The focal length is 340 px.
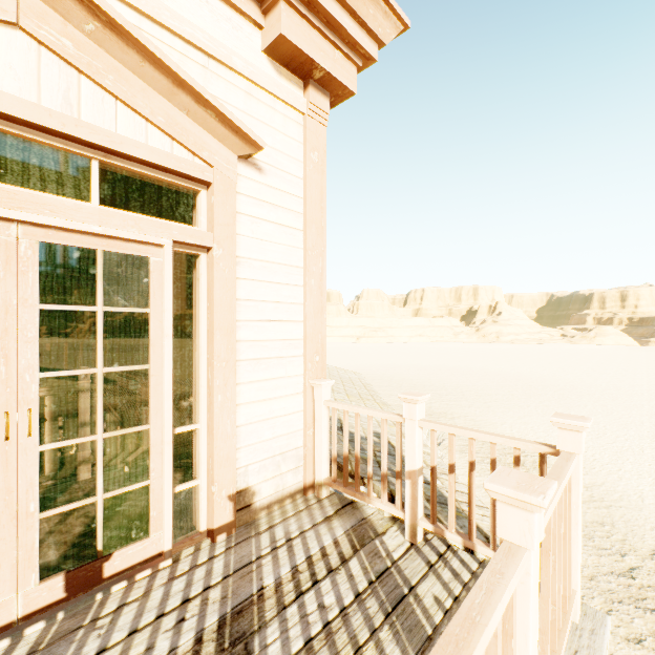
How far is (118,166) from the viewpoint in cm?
207

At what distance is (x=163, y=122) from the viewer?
2133 millimetres

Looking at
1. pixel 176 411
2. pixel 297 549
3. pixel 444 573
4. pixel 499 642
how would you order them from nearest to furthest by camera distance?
pixel 499 642 < pixel 444 573 < pixel 297 549 < pixel 176 411

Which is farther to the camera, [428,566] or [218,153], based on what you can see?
[218,153]

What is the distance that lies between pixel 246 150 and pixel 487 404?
22878 mm

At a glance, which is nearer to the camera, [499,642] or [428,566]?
[499,642]

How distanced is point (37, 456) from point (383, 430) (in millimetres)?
2113

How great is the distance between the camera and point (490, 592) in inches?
32.7

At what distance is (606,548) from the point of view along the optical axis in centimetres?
752

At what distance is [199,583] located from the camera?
202 cm

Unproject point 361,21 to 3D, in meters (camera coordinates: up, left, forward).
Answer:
(2.72, -0.30, 2.99)

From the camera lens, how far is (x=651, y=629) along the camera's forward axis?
5.50 metres

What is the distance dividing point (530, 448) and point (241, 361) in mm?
1989

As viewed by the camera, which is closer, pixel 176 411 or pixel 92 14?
pixel 92 14

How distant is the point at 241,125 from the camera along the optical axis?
2.35 m

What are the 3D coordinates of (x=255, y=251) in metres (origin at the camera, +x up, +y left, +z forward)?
(0.61, 0.57, 2.69)

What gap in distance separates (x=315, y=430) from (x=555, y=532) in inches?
77.7

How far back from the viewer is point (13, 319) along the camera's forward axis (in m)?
1.67

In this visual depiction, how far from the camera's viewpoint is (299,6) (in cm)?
264

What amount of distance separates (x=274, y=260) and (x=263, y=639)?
7.89 feet

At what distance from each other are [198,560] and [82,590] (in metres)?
0.62

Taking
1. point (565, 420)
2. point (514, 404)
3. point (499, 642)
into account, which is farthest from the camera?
point (514, 404)

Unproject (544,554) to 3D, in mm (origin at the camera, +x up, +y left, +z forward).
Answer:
(-898, -856, 1320)
